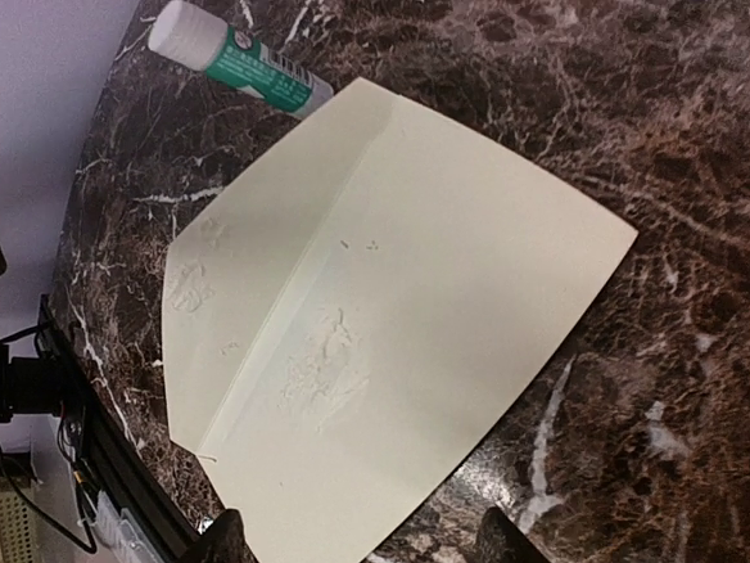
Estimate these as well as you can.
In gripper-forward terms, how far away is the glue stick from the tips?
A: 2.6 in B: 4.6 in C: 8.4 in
B: 4.6 in

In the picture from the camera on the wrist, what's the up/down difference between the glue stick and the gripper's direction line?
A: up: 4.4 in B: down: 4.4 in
A: up: 4.4 in

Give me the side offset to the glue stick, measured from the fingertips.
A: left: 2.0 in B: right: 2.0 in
A: left: 2.0 in

